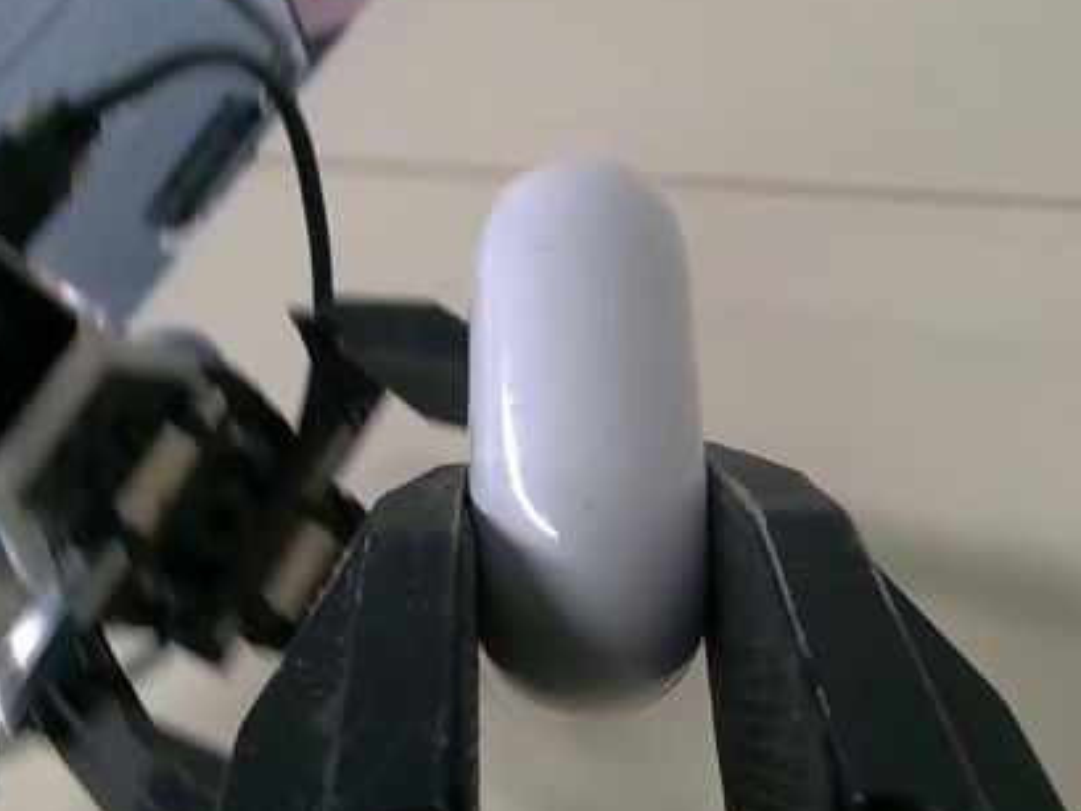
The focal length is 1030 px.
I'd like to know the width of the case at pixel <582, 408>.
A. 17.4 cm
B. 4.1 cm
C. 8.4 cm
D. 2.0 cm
D
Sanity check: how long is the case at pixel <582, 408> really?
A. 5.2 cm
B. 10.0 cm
A
